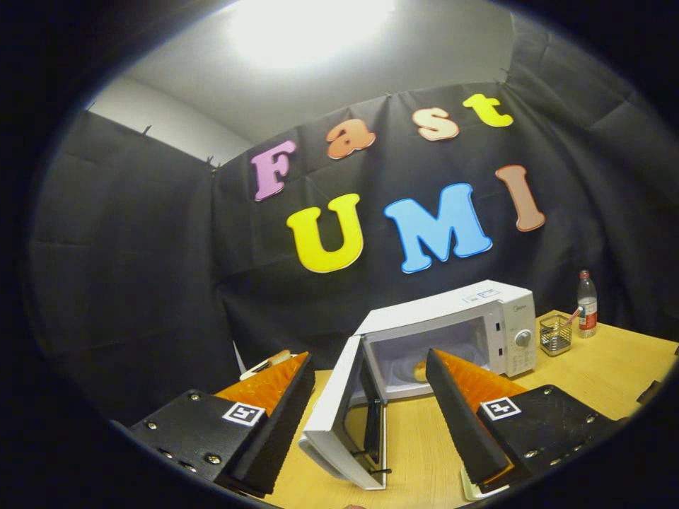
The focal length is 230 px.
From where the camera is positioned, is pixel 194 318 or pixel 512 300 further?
pixel 194 318

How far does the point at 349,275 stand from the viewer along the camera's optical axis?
841mm

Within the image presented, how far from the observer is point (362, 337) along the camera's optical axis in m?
0.443

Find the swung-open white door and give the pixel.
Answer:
(341, 417)

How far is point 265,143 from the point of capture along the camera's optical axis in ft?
3.546

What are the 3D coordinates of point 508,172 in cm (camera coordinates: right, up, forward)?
(64.1, 38.5, 67.2)

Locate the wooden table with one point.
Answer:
(603,367)

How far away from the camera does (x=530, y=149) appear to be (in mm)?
625

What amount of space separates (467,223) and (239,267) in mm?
948

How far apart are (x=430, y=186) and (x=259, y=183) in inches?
30.36

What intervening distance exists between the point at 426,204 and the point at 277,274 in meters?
0.647

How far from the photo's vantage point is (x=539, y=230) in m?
0.613

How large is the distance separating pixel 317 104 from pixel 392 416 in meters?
2.392

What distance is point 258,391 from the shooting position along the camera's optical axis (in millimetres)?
93

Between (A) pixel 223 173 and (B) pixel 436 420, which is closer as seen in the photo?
(B) pixel 436 420

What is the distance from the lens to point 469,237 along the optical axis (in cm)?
71.7

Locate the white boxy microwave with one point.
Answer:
[468, 332]

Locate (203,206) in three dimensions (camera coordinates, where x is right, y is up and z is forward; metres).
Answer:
(-0.700, 0.281, 1.011)

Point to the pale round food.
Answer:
(419, 370)

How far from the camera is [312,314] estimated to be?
0.851 meters
